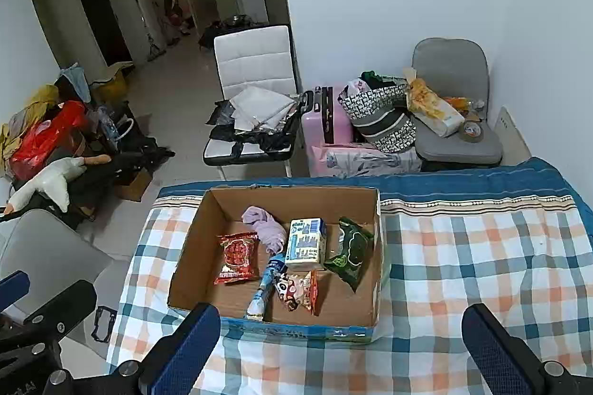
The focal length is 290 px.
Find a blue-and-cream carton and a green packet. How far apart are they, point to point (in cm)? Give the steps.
Blue-and-cream carton: pixel (305, 248), depth ~ 51.8 cm
Green packet: pixel (349, 253), depth ~ 49.3 cm
Offset across the image ~ 7.8 cm
Depth offset = 51.8 - 49.3 = 2.5 cm
Distance = sqrt(offset across the image**2 + depth offset**2) = sqrt(7.8**2 + 2.5**2) = 8.2 cm
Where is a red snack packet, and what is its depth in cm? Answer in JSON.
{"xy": [236, 256], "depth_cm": 53.4}
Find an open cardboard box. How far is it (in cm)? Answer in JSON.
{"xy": [190, 246], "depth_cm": 48.3}
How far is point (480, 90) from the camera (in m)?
1.211
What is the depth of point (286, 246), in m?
0.570
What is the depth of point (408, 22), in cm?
107.3
